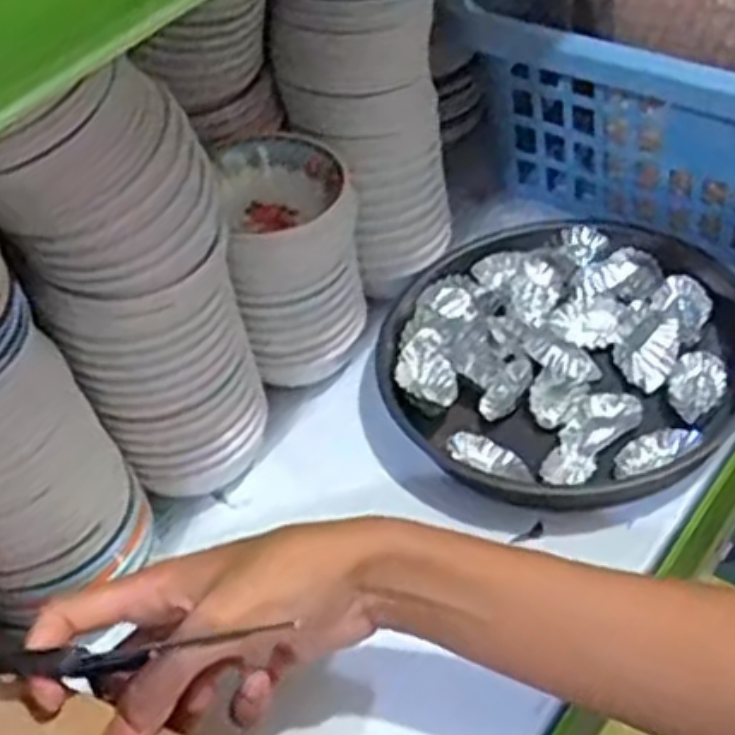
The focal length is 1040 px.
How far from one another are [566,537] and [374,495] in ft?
0.359

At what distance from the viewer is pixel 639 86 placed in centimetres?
59.5

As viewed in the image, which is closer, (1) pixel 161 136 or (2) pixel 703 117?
(1) pixel 161 136

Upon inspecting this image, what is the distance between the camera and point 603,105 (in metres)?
0.625

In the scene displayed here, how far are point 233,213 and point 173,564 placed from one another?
8.86 inches

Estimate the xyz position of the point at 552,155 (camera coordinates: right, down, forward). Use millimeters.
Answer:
(123, -139, 684)

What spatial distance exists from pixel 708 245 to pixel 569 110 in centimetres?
12.2

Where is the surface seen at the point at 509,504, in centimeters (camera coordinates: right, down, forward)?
(7.6, 7.3, 54.3)

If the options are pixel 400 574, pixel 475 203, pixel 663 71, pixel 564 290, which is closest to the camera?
pixel 400 574

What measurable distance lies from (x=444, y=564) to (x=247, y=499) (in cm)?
19.6

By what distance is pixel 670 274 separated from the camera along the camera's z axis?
24.91 inches

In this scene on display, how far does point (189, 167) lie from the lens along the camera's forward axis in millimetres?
468

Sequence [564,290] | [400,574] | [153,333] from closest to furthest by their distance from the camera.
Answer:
1. [400,574]
2. [153,333]
3. [564,290]

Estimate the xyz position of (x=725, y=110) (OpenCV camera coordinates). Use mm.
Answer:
(199, -143, 567)

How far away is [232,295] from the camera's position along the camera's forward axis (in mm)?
536

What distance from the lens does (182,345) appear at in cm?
50.9

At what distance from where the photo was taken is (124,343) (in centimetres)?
49.2

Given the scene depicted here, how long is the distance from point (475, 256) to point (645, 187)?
0.116 meters

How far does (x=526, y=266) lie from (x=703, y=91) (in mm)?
149

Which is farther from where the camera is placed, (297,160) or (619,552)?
(297,160)

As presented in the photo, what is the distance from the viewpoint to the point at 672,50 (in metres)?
0.589

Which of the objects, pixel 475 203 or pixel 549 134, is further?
pixel 475 203

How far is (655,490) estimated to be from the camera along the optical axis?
1.732 ft
